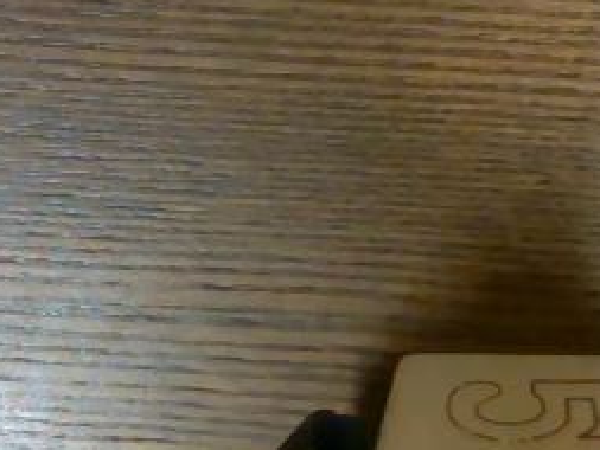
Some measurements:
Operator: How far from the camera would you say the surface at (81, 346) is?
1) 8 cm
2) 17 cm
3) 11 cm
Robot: 3)
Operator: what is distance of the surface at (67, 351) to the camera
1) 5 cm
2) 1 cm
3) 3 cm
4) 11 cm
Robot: 4)
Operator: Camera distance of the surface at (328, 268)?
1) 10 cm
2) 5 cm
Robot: 1)
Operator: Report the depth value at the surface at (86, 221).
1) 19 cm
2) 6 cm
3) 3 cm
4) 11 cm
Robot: 4)
